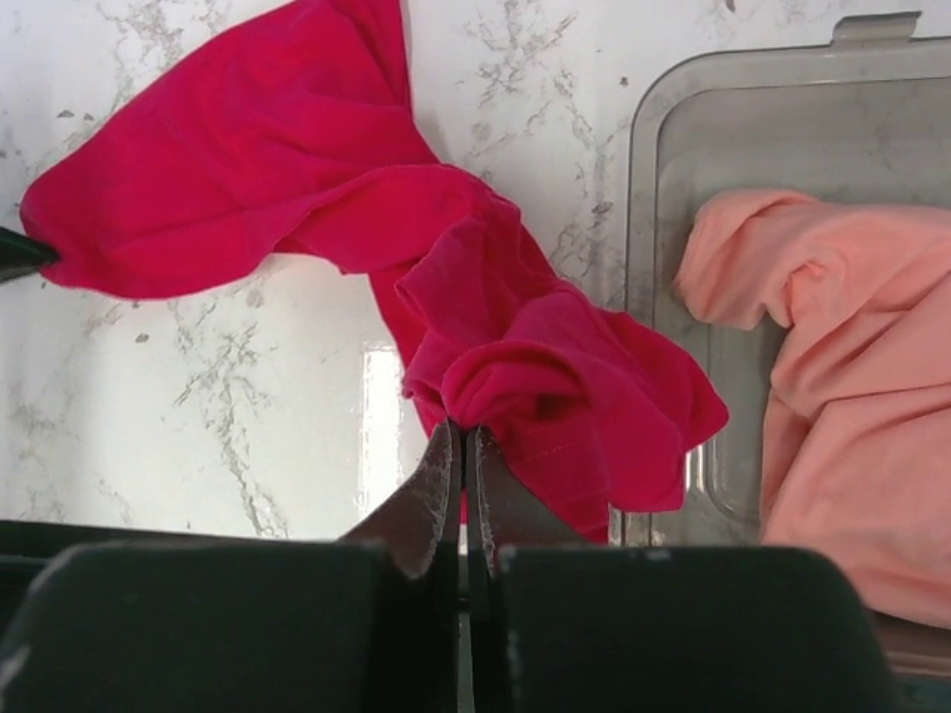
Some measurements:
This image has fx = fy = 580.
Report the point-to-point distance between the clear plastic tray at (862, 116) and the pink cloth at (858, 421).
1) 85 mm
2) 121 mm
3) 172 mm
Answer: 3)
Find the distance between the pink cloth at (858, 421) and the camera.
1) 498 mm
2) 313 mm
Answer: 2)
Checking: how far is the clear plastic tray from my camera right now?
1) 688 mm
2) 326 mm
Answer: 2)
